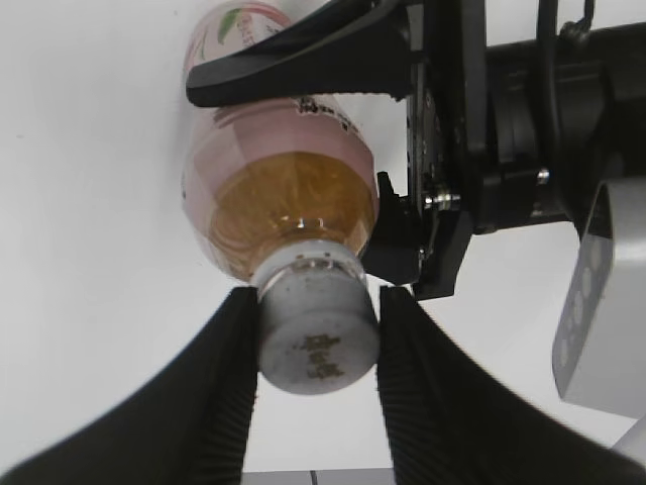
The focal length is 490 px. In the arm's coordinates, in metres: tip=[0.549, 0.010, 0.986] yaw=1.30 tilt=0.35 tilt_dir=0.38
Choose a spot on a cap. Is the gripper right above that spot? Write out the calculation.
Cap: pixel (318, 338)
Where the gripper would land: (320, 328)
Error right in the picture ≈ -0.003 m
Error up in the picture ≈ 0.011 m, ignoring height (the point only appears below the landing spot because of the viewpoint)
Picture right, in the arm's axes = (cos(yaw), sin(yaw)) = (cos(1.30), sin(1.30)) = (0.267, 0.964)
Picture up, in the arm's axes = (-sin(yaw), cos(yaw)) = (-0.964, 0.267)
Move = error right * picture right + error up * picture up = -0.003 * (0.267, 0.964) + 0.011 * (-0.964, 0.267) = (-0.011, 0.000) m
Goal = tip + move = (0.549, 0.010) + (-0.011, 0.000) = (0.538, 0.010) m
Length of the move = sqrt((-0.011)^2 + 0.000^2) = 0.011 m
Lined up (within 0.02 m)? 0.011 < 0.02, so yes
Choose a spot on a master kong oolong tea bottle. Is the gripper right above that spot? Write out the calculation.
Master kong oolong tea bottle: pixel (278, 207)
Where the gripper would land: (320, 328)
Error right in the picture ≈ -0.006 m
Error up in the picture ≈ 0.016 m
Picture right, in the arm's axes = (cos(yaw), sin(yaw)) = (cos(1.30), sin(1.30)) = (0.267, 0.964)
Picture up, in the arm's axes = (-sin(yaw), cos(yaw)) = (-0.964, 0.267)
Move = error right * picture right + error up * picture up = -0.006 * (0.267, 0.964) + 0.016 * (-0.964, 0.267) = (-0.017, -0.002) m
Goal = tip + move = (0.549, 0.010) + (-0.017, -0.002) = (0.532, 0.008) m
Length of the move = sqrt((-0.017)^2 + (-0.002)^2) = 0.017 m
Lined up (within 0.02 m)? 0.017 < 0.02, so yes
